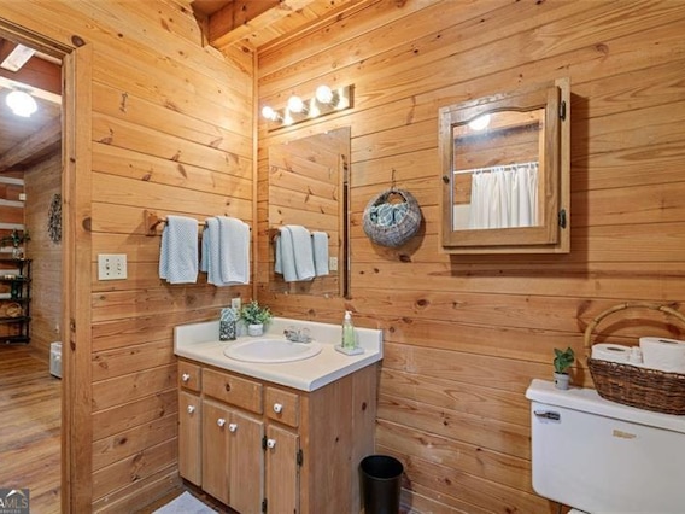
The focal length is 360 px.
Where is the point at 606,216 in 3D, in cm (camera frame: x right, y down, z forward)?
(97, -15, 133)

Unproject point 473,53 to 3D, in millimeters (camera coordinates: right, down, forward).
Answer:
(578, -898, 1595)

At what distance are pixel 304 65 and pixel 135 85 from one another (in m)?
0.92

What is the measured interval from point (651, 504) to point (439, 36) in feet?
6.36

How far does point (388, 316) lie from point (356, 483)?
77 centimetres

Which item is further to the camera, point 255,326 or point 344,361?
point 255,326

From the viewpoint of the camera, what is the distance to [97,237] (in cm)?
163

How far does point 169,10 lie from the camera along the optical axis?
1901mm

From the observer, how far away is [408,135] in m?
1.76

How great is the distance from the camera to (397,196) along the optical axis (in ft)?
5.76

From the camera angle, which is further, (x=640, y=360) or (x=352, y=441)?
(x=352, y=441)

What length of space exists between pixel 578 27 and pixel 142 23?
6.46 feet

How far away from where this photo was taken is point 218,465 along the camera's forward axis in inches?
66.1

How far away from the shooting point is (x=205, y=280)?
2.08 metres

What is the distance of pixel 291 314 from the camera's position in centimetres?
218

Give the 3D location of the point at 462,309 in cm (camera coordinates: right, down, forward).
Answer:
(53, 23, 161)

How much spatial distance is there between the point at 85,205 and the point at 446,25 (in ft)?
6.01

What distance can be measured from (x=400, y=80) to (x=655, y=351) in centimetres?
150

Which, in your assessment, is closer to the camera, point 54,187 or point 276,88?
point 276,88

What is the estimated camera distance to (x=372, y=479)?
1573 millimetres

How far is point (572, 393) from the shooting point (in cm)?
128

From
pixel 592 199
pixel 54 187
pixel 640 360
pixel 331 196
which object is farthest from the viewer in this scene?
pixel 54 187

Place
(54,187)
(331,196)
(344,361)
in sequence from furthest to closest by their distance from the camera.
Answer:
(54,187)
(331,196)
(344,361)
